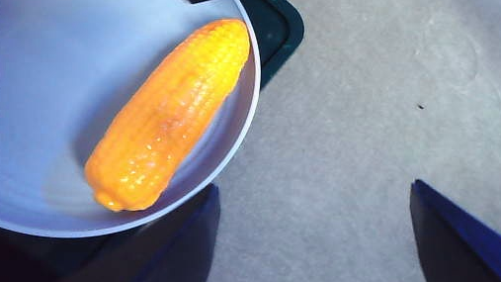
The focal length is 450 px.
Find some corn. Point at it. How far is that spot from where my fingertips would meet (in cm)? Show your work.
Where the fingertips would meet: at (320, 194), depth ≈ 12.3 cm
Corn: at (158, 126), depth ≈ 25.2 cm
Forward = object depth - fingertip depth = 25.2 - 12.3 = 12.9 cm
Right of the fingertips ≈ -9.0 cm
Down from the fingertips ≈ -0.8 cm
Distance = √(forward² + right² + down²) = √(12.9² + (-9.0)² + (-0.8)²) = 15.7 cm
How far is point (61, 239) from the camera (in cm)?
26.3
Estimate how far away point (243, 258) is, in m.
0.29
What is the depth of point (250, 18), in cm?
34.7
